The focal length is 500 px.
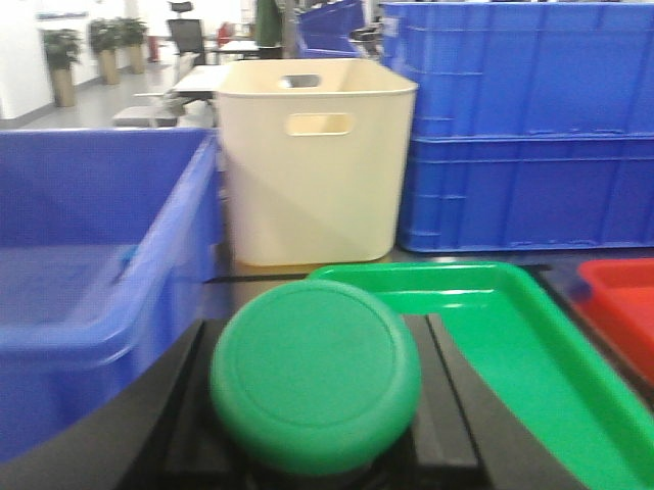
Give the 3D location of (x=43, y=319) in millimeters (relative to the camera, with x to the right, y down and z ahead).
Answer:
(-296, 104, 555)

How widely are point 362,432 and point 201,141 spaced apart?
24.43 inches

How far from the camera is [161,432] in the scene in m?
0.08

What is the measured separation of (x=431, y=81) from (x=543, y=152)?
7.00 inches

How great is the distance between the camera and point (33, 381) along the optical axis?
10.28 inches

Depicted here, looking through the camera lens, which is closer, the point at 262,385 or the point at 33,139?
the point at 262,385

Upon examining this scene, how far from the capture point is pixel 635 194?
0.69m

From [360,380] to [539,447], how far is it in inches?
1.10

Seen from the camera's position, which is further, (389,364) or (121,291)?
(121,291)

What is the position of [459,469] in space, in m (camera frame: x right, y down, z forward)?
(0.020, 0.034, 0.070)

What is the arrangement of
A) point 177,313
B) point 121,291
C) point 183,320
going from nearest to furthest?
point 121,291 < point 177,313 < point 183,320

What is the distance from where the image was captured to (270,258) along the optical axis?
0.66 meters

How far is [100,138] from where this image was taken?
65.6cm

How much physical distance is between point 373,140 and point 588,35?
283 mm

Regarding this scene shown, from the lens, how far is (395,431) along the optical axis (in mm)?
78

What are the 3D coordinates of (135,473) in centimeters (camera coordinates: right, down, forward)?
(-2.3, 3.2, 6.6)

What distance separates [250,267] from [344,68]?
42.9cm

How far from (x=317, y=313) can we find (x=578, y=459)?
38.7cm

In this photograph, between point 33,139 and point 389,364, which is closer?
point 389,364

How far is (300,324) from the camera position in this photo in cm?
9.3

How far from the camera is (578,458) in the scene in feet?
1.26

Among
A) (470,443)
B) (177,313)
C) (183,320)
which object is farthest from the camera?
(183,320)

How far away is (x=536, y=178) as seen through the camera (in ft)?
2.19
